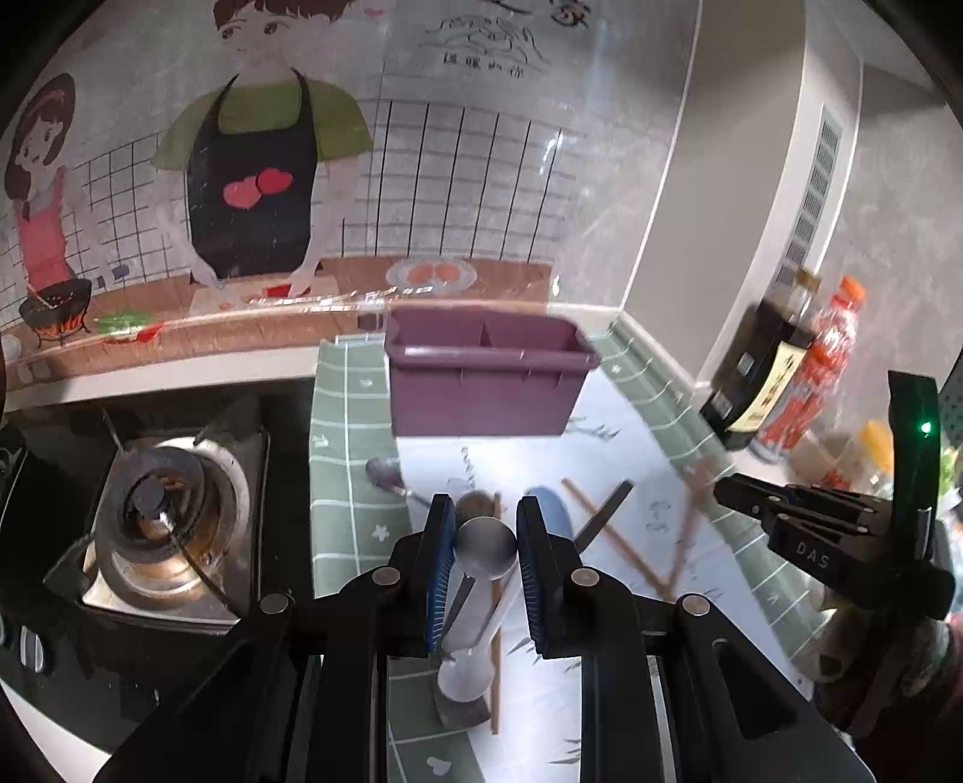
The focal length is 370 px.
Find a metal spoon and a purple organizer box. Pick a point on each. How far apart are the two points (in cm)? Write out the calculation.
Metal spoon: pixel (383, 474), depth ≈ 32.0 cm
Purple organizer box: pixel (473, 371), depth ≈ 32.0 cm
Difference across the image ≈ 12.2 cm
Depth difference = 32.0 - 32.0 = 0.0 cm
Straight-line distance = √(difference across the image² + depth difference²) = √(12.2² + 0.0²) = 12.2 cm
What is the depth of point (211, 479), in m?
0.26
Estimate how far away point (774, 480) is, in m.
0.40
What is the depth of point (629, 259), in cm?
51.1
